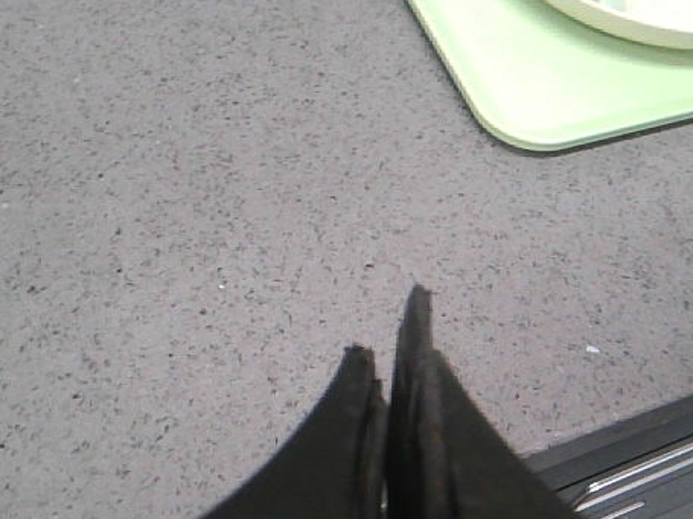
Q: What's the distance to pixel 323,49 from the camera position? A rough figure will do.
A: 40 cm
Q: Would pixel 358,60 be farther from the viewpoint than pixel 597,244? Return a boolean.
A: true
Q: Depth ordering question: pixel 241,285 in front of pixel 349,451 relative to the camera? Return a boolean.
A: false
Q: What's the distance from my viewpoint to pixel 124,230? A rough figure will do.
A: 33 cm
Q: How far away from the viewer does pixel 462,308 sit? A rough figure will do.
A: 32 cm
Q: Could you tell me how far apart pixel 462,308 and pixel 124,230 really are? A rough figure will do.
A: 15 cm
